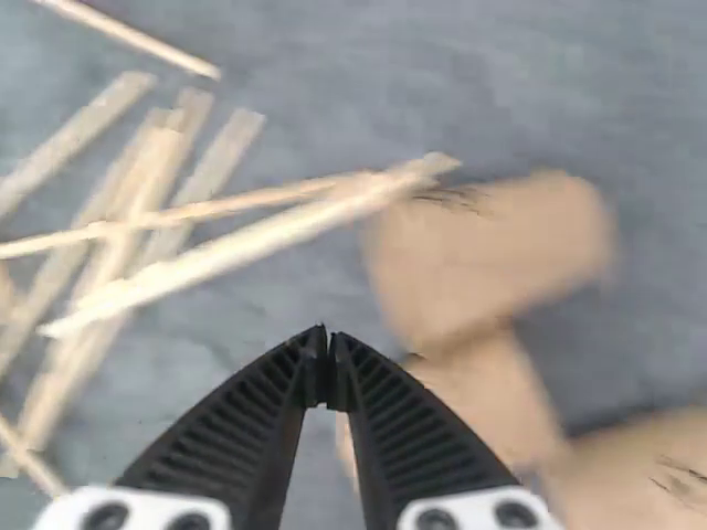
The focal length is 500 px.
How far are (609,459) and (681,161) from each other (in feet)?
0.529

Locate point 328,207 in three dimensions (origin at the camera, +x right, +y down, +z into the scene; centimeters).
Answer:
(-1.8, -2.9, 24.9)

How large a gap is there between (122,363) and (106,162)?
0.100 meters

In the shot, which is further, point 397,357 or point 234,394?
point 397,357

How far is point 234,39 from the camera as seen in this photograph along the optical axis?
0.235 m

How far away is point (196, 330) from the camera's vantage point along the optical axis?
0.834ft

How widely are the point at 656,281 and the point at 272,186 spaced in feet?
0.696

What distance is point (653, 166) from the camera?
0.262 m

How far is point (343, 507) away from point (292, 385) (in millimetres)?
201

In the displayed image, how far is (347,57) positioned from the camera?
0.790 ft

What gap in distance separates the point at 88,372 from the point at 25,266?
0.196ft

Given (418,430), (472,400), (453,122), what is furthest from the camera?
(453,122)

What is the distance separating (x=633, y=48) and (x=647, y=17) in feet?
0.054

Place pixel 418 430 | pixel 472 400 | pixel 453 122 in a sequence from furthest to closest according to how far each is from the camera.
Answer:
pixel 453 122 > pixel 472 400 > pixel 418 430

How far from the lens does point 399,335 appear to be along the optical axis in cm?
26.5

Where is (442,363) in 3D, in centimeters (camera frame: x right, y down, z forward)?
(3.6, 4.5, 22.9)

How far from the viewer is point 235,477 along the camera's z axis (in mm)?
82

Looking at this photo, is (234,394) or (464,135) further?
(464,135)

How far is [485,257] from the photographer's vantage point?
210mm

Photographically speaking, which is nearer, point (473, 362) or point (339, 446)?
point (473, 362)

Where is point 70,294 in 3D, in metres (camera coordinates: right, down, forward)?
(-0.144, 0.014, 0.244)

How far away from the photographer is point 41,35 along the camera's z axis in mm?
229

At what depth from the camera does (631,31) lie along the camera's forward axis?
0.250 meters
